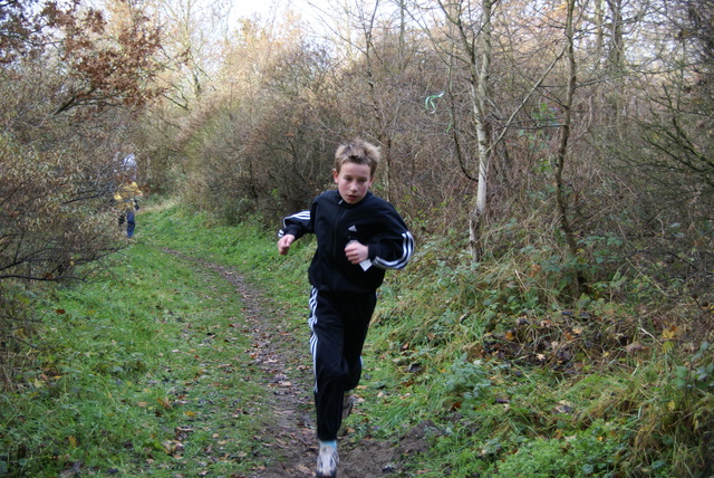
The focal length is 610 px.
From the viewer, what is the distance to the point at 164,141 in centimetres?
3028

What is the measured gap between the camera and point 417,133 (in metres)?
10.9

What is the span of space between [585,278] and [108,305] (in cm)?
605

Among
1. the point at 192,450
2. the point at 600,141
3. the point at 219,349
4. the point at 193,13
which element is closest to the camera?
the point at 192,450

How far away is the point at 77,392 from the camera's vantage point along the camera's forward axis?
511 cm

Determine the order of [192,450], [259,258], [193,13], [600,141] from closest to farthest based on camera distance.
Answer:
[192,450] < [600,141] < [259,258] < [193,13]

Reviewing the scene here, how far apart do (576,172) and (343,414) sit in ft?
14.1

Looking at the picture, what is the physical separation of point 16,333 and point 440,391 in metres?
3.73

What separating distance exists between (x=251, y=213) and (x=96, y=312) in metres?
11.5

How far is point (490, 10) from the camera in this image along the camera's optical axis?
7.72 m

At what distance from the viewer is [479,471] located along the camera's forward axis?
4.23 metres

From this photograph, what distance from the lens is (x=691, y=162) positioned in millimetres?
5047

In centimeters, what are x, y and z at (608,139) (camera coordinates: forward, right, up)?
(663, 273, 108)

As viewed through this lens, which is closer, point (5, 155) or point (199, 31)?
point (5, 155)

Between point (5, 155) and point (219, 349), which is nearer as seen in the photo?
point (5, 155)

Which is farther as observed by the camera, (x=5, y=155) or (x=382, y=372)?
(x=382, y=372)

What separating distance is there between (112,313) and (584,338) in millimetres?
5723

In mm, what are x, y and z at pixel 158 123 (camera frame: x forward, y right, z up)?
(30266, -9788, 5707)

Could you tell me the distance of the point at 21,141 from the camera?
770 cm

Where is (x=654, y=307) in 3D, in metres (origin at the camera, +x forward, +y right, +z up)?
(5.52, 2.68, -0.62)

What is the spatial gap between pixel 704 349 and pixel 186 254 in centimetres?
1553

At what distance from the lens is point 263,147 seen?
17.3 metres

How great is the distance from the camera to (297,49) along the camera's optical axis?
54.9 ft
